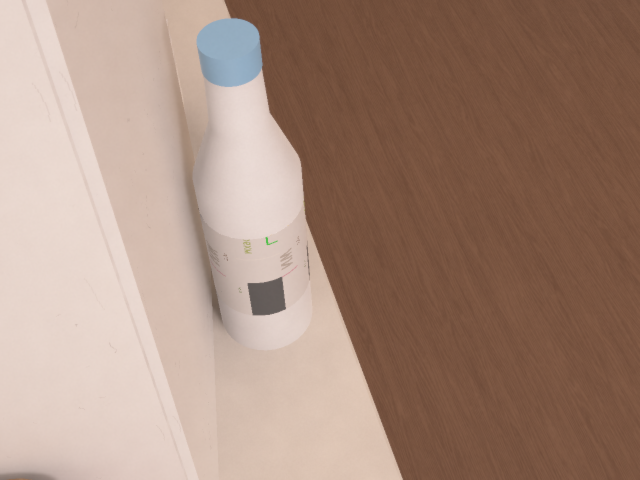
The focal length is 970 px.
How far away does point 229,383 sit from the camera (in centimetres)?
61.1

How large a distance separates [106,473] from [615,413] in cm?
110.4

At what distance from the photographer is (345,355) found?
2.035 feet

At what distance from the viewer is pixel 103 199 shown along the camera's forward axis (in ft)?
1.009

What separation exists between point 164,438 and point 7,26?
22.9 centimetres

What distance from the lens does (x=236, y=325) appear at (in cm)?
61.2

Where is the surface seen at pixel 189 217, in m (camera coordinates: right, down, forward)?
(-0.075, -0.013, 0.556)

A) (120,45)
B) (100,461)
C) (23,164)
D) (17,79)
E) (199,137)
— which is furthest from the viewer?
(199,137)

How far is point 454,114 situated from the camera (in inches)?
70.75

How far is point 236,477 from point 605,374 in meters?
0.999

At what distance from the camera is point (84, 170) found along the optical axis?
29.6cm

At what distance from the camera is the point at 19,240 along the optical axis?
0.314m

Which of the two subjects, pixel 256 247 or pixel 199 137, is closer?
pixel 256 247

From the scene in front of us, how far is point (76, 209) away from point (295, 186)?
0.758 ft

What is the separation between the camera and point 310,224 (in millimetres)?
1648

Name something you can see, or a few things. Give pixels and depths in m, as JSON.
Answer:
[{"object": "bottle", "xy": [250, 196], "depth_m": 0.512}]

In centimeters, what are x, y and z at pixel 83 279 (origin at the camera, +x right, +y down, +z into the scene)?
(-8.1, 1.4, 33.3)

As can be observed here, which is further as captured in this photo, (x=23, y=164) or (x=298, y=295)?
(x=298, y=295)
